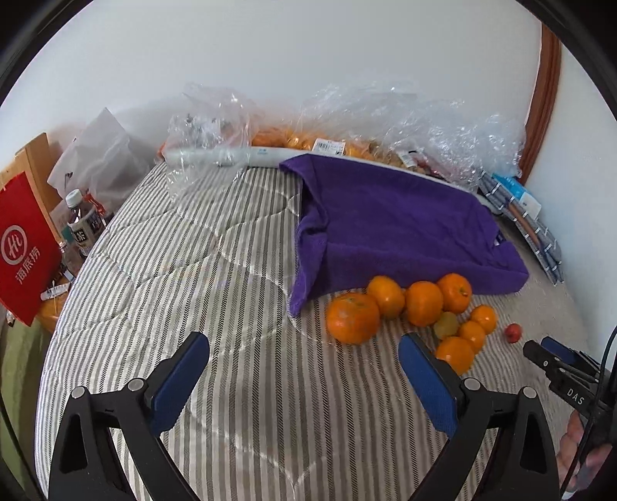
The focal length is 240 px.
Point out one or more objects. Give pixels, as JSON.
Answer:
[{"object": "red bag", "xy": [23, 247]}]

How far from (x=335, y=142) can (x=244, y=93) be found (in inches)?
8.66

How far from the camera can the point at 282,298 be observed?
204 millimetres

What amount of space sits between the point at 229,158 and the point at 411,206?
0.919 feet

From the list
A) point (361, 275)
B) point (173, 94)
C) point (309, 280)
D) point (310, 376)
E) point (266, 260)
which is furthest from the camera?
point (173, 94)

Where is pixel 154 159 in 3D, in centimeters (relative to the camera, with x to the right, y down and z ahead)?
(-36.8, -26.6, 45.4)

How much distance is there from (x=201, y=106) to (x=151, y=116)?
10.49 inches

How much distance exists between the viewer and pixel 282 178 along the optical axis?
0.344m

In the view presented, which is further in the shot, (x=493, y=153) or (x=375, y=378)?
(x=493, y=153)

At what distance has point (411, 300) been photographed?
0.615 feet

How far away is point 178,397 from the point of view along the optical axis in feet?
0.241

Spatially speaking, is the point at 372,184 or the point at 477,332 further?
the point at 372,184

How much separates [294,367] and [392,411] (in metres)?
0.082

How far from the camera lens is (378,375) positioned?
16.4cm

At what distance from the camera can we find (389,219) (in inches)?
11.59

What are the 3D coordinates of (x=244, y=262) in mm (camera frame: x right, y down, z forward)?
(-58, -5, 226)

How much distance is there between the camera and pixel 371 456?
120mm

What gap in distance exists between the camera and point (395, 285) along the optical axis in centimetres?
19.2
